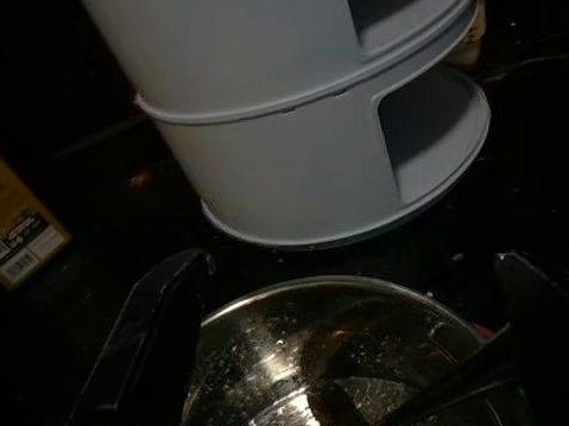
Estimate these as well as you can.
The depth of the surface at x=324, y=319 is 205 mm.
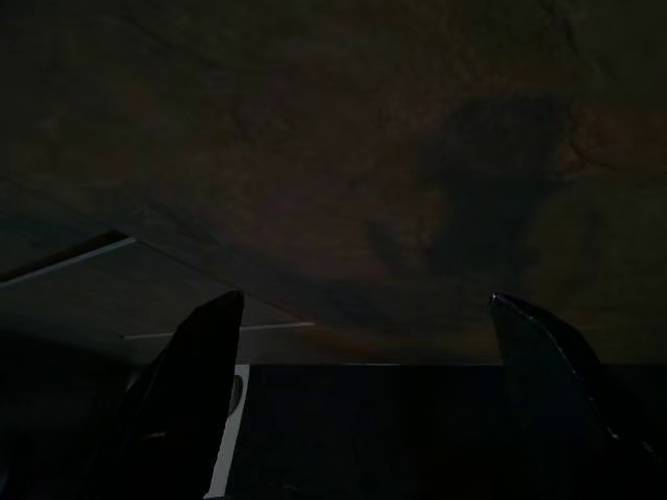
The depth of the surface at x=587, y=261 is 311 mm.
